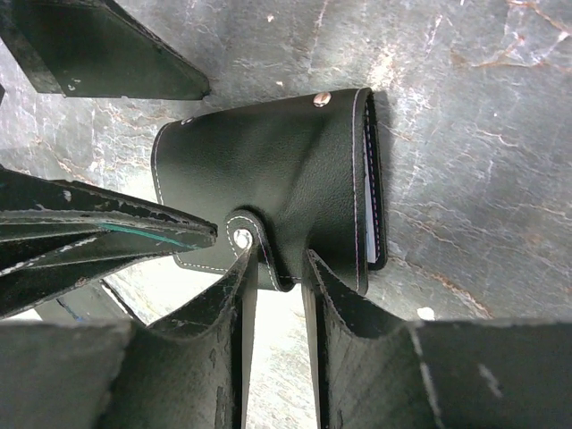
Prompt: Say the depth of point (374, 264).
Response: Around 5.6in.

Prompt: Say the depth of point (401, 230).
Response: Around 5.4in.

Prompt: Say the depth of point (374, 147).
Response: Around 5.2in.

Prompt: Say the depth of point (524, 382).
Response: Around 1.2in.

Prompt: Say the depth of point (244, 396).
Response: Around 3.9in.

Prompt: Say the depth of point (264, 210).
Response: Around 6.0in.

